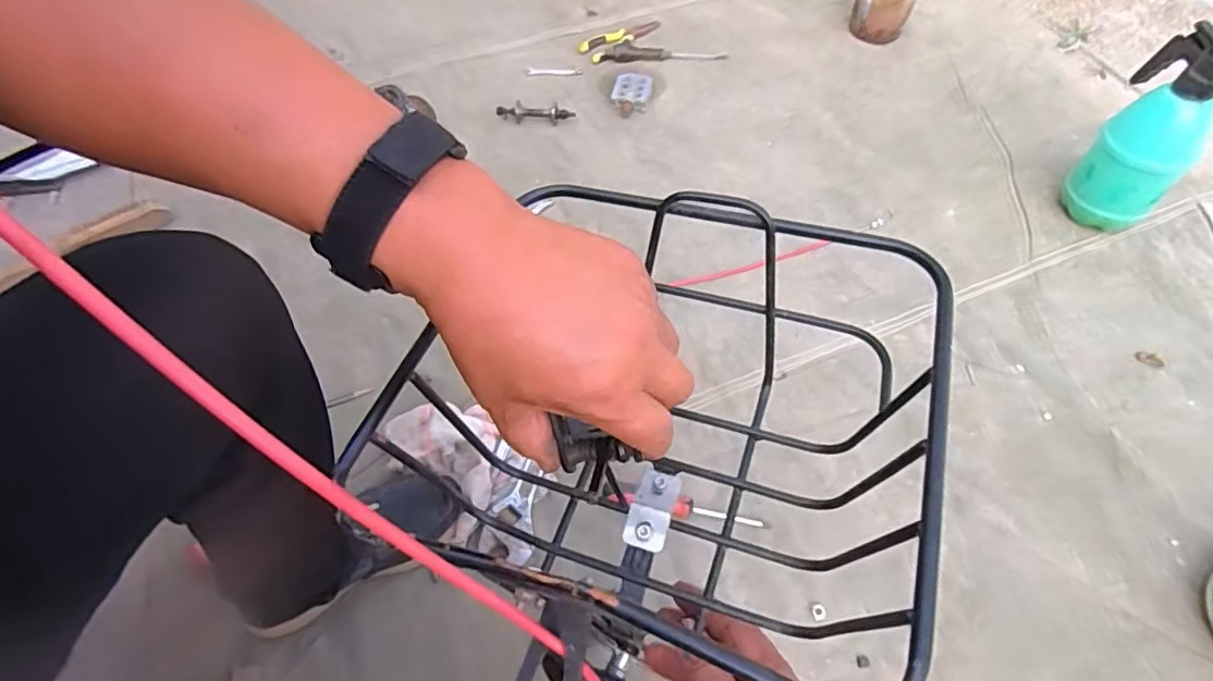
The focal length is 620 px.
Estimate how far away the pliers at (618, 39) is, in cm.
132.1
